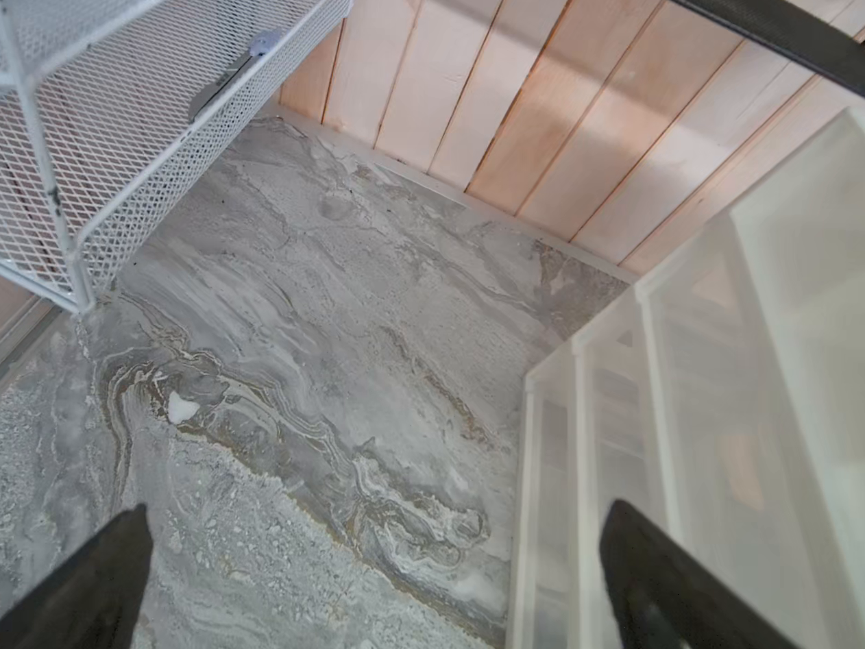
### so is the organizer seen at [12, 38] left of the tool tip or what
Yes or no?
yes

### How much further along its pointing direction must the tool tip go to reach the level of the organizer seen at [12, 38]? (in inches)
about 2.0 inches

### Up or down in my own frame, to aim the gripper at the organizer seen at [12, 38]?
up

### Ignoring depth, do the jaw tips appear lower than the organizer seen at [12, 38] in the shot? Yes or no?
yes

